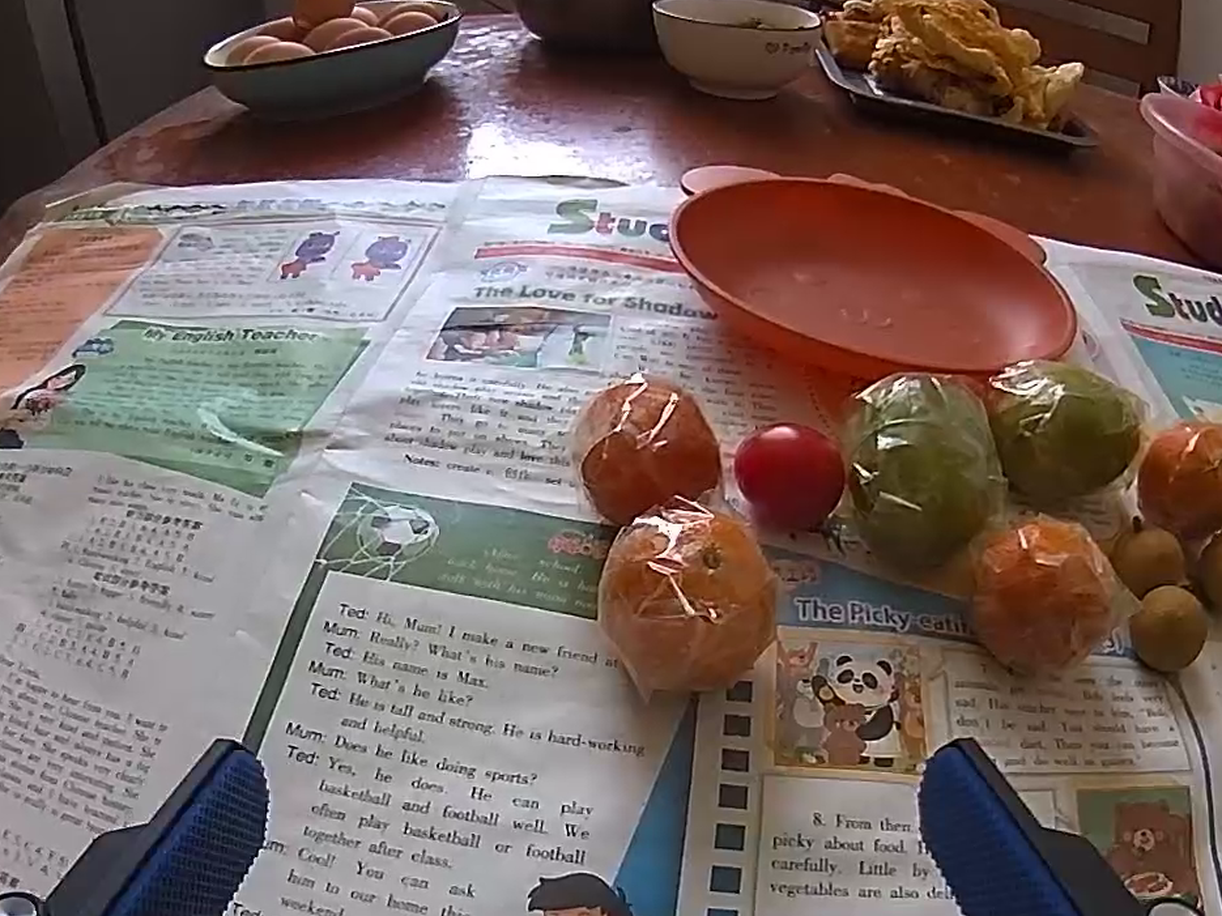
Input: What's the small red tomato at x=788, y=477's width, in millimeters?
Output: 30
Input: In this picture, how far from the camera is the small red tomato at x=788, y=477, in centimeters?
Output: 20.6
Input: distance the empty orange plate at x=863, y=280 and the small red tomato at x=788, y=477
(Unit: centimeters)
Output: 14.6
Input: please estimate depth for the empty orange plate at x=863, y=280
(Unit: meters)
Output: 0.305
